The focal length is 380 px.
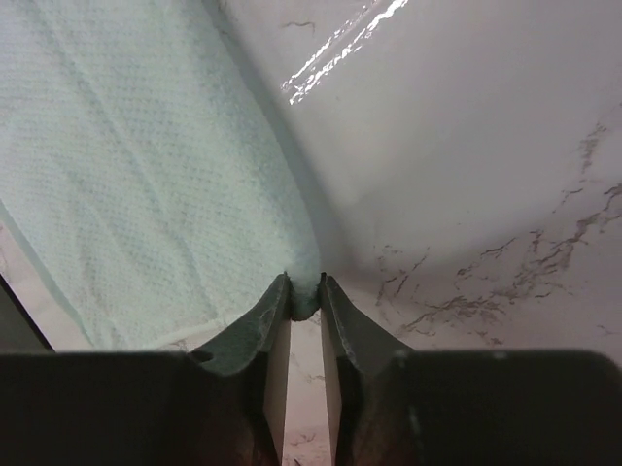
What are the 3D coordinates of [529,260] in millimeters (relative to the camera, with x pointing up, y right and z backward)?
(-8, 68, -117)

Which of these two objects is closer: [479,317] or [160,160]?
[479,317]

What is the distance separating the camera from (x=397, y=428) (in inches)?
1.44

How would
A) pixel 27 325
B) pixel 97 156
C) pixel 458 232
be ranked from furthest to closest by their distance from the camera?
pixel 27 325 → pixel 97 156 → pixel 458 232

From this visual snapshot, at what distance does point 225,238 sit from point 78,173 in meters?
0.105

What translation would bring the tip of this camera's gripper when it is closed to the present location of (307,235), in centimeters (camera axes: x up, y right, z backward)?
(2.0, 0.1, 0.1)

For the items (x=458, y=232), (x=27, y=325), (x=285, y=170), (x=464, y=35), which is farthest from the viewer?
(x=27, y=325)

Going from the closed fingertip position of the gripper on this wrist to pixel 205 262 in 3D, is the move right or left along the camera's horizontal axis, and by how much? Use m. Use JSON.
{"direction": "left", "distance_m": 0.047}

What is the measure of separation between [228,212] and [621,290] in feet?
0.449

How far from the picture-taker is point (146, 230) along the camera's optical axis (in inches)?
7.66

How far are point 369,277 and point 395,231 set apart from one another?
23 millimetres

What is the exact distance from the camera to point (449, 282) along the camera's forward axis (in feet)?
0.434

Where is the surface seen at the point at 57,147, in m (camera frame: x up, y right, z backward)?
(0.048, -0.139, -0.208)

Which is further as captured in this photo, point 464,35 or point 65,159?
point 65,159

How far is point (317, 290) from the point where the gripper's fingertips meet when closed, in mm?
5

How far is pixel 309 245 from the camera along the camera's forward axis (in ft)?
0.488

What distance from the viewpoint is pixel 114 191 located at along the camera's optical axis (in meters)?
0.197

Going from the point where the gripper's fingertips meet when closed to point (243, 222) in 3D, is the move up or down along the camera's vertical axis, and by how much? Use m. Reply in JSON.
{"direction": "up", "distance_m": 0.025}

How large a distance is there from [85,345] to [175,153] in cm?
22.9

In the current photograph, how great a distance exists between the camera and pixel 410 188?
0.127 m

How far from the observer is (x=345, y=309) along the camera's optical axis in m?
0.108

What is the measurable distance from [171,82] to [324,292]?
0.339ft

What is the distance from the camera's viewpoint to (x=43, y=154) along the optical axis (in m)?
0.218

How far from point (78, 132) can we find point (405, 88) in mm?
168

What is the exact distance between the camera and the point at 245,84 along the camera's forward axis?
143 mm

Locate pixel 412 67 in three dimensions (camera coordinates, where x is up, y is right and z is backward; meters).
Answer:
(0.050, 0.031, -0.113)

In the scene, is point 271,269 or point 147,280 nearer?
point 271,269
